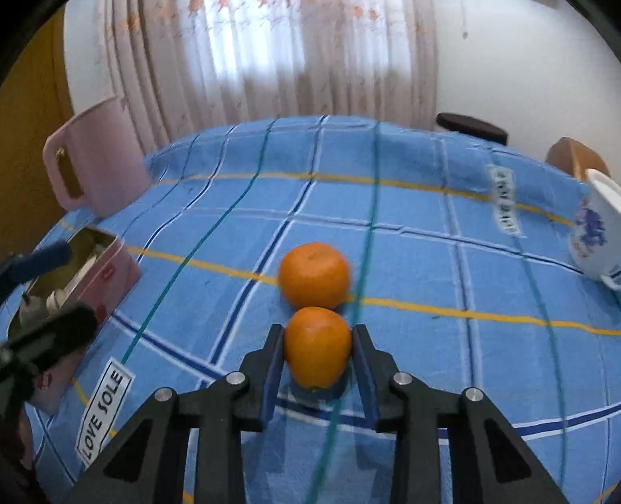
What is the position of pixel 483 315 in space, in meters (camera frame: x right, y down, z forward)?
(0.117, 0.041, 0.131)

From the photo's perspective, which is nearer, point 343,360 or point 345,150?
point 343,360

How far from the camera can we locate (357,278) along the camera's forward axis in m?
0.17

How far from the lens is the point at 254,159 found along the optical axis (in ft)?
1.06

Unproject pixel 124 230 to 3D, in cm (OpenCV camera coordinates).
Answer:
(-26.5, -3.6, 27.4)

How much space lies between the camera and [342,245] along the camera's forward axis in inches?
7.81

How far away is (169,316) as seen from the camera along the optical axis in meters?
0.16

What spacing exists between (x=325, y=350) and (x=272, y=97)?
1247 mm

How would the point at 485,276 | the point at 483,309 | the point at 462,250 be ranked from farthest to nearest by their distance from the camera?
the point at 462,250
the point at 485,276
the point at 483,309

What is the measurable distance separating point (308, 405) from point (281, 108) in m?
1.29

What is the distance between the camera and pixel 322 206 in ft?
0.80

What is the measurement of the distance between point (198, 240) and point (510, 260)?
295 millimetres

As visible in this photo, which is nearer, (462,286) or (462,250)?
(462,286)

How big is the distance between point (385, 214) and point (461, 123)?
5.855ft

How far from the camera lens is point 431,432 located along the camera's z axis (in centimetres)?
4.7

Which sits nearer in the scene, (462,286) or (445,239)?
(462,286)

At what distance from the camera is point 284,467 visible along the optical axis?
0.278 feet

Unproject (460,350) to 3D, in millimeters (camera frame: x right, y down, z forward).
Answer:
(89, 57, 117)

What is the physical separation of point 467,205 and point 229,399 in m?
0.27

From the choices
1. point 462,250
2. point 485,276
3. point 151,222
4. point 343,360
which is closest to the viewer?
point 343,360

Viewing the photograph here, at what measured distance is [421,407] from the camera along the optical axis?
0.06m

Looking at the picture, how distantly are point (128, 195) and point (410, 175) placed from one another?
0.46m

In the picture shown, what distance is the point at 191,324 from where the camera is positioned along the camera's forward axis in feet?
0.51
